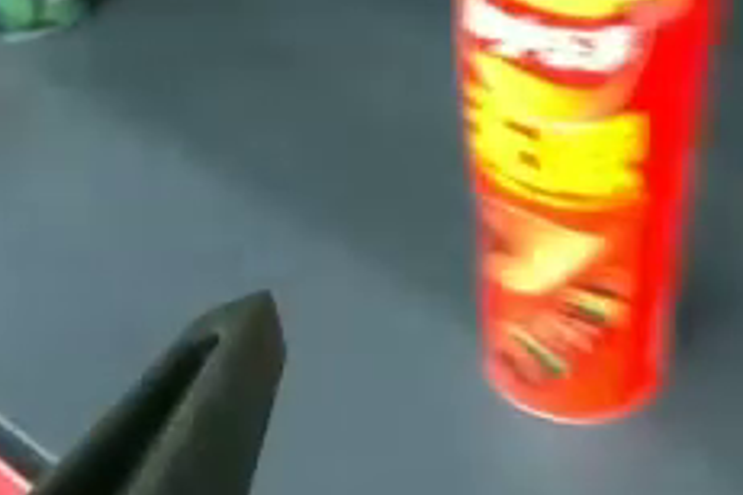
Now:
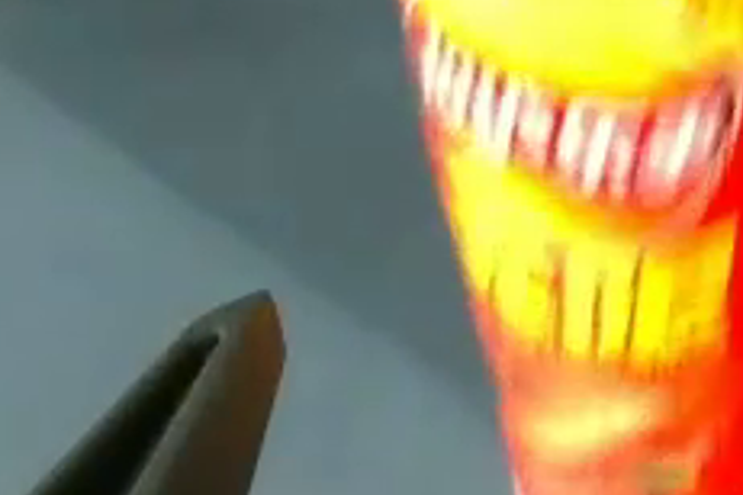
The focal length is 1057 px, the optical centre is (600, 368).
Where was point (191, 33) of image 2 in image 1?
[220, 65]
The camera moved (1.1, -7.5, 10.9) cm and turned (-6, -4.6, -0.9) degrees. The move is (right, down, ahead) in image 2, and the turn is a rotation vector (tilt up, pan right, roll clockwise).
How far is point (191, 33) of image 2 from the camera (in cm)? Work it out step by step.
In image 1: (220, 65)
Lens distortion: small
Corrected for the turn = (220, 65) rotated by (6, 4.6, 0.9) degrees = (307, -55)
Disparity in x = 307 - 191 = 116 px
Pixels from centre = 307 - 600 = -293 px
Depth = (focal length * move right - pixels from centre * move ahead) / disparity = (1057 * 1.1 - (-293) * 10.9) / 116 = (1162.7 - (-3193.7)) / 116 = 4356.4 / 116 = 37.6 cm
